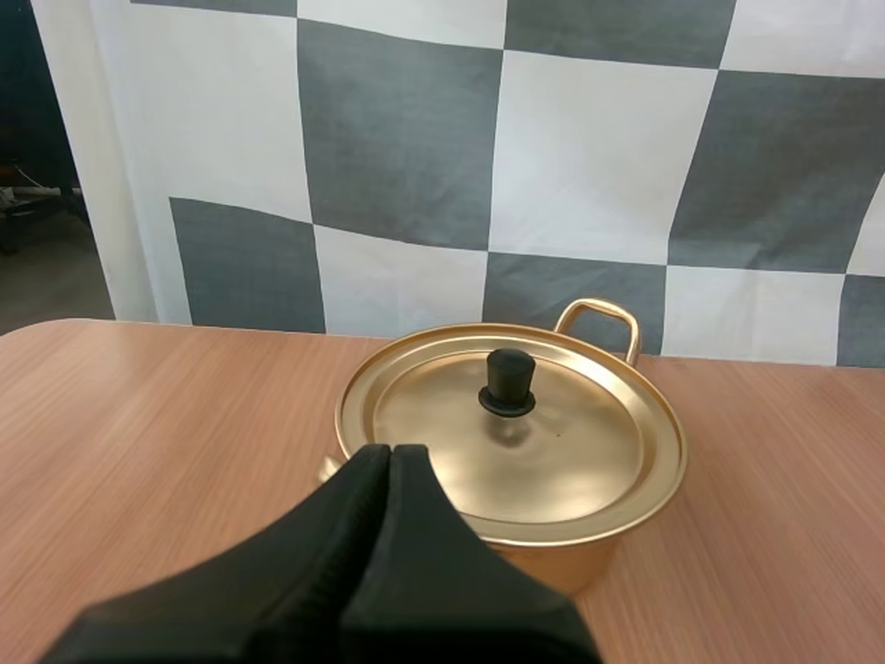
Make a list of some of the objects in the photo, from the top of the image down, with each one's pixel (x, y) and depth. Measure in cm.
1. checkered curtain: [710, 170]; 42.3 cm
2. gold pot lid: [537, 436]; 24.9 cm

